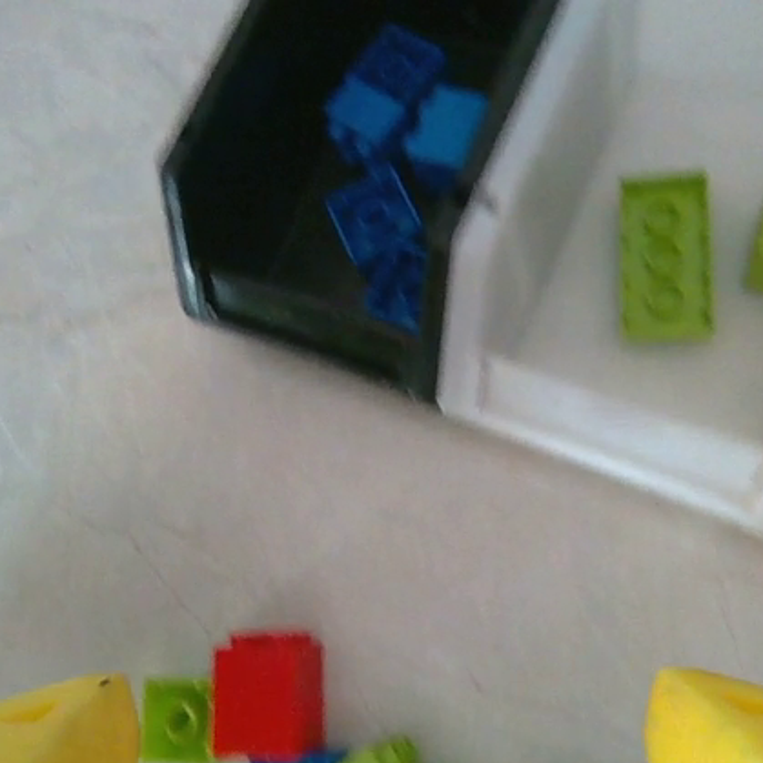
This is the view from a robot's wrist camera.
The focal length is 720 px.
If the image were flipped horizontally, which would be further left, the red lego at x=266, y=674 or the green brick at x=667, y=263?
=> the green brick
Which half of the photo, right or left, would you crop off to get rid of the part of the black container at x=254, y=164?
=> left
If the red lego at x=266, y=674 were pushed directly toward the centre of the photo, which way would it move in the image, right or left?
=> right
If you slide a card upward over the picture from the bottom, which of the green brick at x=667, y=263 or the red lego at x=266, y=674 disappears later?
=> the green brick
